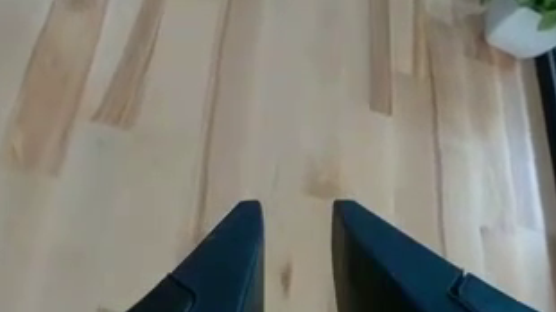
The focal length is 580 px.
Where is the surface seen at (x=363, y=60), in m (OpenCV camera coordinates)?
(0.079, -0.090, 0.548)

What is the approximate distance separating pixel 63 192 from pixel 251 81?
7.08 inches

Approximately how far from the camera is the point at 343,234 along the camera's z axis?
0.097 meters

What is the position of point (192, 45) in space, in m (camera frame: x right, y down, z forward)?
(-0.071, -0.092, 0.481)

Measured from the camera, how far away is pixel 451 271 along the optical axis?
0.256ft

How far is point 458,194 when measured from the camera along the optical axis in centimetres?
52.6

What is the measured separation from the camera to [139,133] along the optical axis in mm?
430

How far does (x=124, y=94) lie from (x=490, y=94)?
0.368 meters

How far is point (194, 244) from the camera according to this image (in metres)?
0.413

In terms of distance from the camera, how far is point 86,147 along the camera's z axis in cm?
41.0

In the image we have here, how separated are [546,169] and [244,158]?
31.6cm

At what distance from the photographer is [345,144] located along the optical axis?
500mm

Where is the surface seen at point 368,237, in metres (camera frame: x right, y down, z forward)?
(0.014, 0.012, 0.089)

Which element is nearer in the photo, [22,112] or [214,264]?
[214,264]

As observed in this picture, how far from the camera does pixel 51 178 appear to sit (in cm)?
39.2

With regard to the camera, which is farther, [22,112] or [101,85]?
[101,85]

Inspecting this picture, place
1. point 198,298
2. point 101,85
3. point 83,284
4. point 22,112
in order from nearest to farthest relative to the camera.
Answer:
point 198,298
point 83,284
point 22,112
point 101,85

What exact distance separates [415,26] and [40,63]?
0.366 meters

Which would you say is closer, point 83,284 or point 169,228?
point 83,284

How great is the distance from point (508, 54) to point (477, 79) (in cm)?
6.7

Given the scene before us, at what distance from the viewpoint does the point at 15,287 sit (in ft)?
1.170

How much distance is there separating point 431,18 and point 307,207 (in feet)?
0.893

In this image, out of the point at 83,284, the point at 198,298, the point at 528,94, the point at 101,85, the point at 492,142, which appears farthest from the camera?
the point at 528,94
